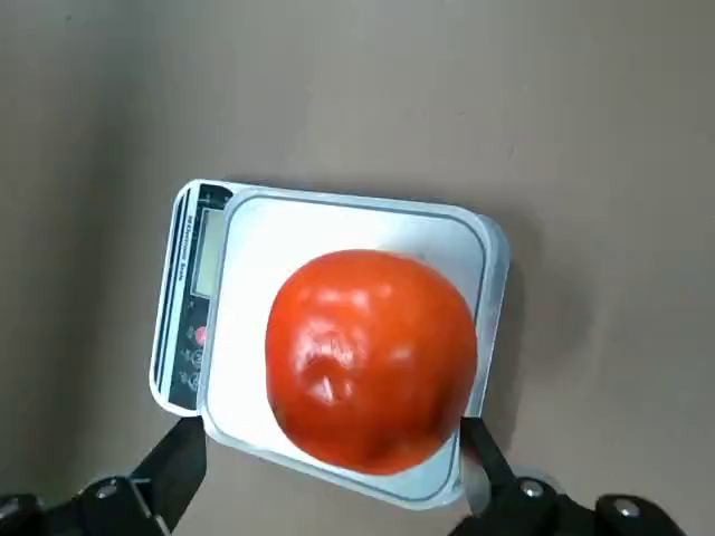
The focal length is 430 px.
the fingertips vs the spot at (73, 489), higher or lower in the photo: higher
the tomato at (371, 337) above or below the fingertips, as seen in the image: above
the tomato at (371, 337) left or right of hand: right
